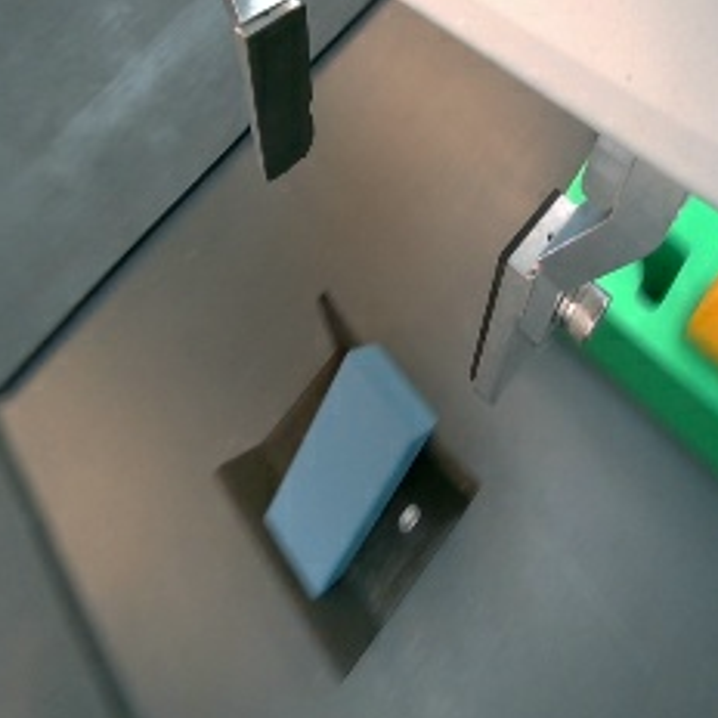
Would the block at (372, 425) go between two walls 100 millimeters apart? Answer yes or no.
Yes.
How far back from the lens is the block at (372, 425) in millimetres? Leave out the unit.
248
